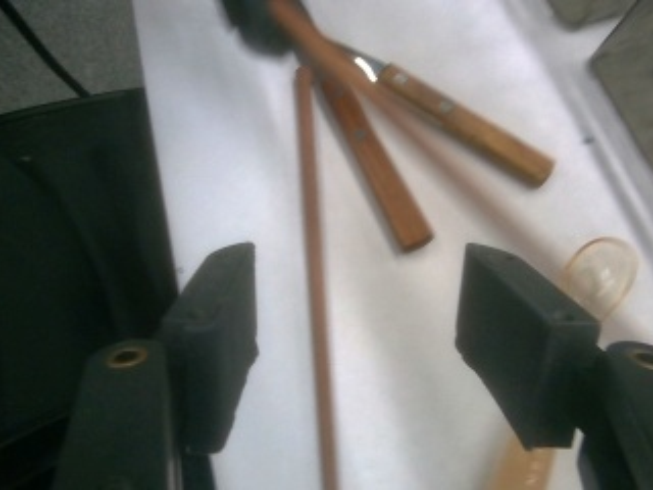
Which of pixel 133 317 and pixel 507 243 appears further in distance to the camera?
pixel 133 317

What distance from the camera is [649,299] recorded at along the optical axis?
0.21 meters

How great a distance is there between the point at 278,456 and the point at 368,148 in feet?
0.47

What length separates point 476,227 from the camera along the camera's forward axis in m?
0.22

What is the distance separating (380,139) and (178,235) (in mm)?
111

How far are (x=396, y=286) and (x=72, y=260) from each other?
0.18 meters

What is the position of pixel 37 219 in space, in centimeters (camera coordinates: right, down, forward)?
(-16.4, -1.5, 24.7)

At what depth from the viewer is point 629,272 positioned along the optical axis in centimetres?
21.4

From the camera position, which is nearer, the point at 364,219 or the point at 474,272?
the point at 474,272

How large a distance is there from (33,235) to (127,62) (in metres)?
0.90

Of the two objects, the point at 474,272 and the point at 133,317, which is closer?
the point at 474,272

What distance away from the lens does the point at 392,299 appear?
204mm

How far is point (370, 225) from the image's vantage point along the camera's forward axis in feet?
0.70

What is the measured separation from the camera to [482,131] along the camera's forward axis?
8.70 inches

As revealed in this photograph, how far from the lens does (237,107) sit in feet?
0.76

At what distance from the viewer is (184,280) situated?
200 millimetres

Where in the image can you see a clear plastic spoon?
(603, 268)

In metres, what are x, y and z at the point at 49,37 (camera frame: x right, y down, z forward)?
(-0.635, -0.476, 0.999)
